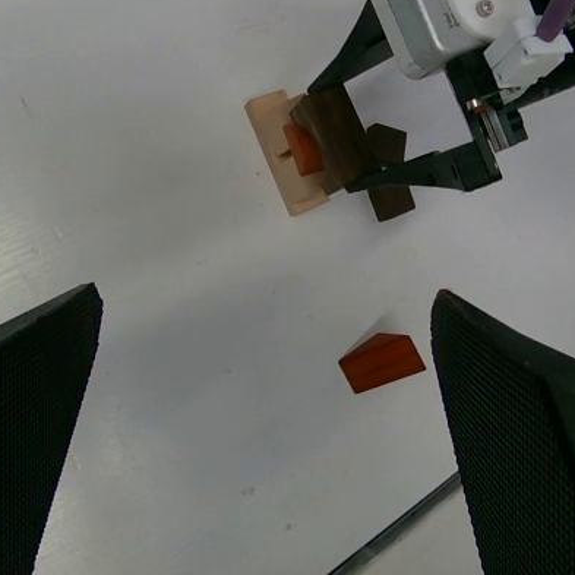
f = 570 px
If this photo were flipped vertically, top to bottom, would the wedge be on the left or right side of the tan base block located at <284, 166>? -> right
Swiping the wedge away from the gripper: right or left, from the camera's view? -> right
